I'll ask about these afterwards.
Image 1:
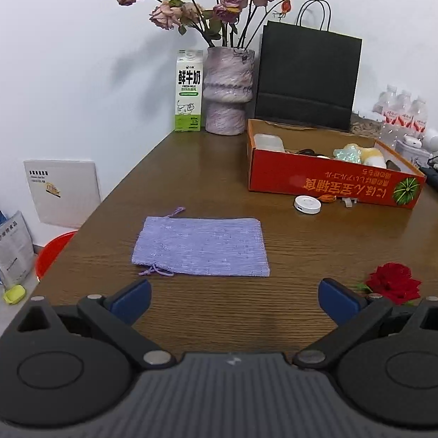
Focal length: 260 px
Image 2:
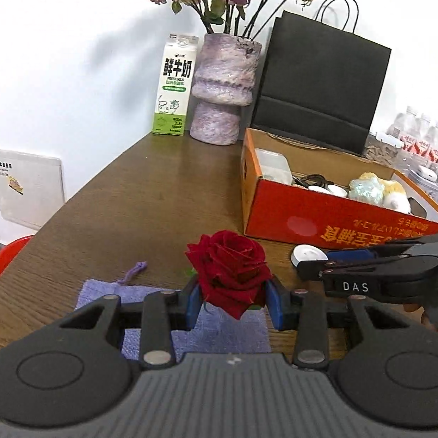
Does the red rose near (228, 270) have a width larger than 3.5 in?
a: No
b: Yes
a

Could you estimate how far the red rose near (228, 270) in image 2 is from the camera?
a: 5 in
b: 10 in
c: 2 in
a

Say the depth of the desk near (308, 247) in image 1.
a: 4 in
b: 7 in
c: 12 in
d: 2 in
c

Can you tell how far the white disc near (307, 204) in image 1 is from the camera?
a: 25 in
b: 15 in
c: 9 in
b

